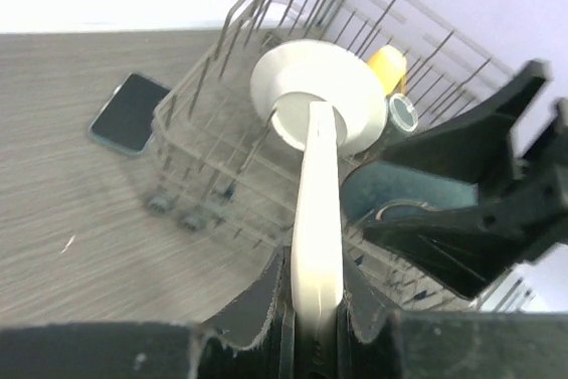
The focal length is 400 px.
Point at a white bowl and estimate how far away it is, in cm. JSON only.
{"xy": [303, 72], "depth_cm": 52.6}
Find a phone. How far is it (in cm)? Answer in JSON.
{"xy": [122, 128], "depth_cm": 55.4}
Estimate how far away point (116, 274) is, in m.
0.465
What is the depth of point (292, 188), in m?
0.664
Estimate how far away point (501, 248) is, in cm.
21.3
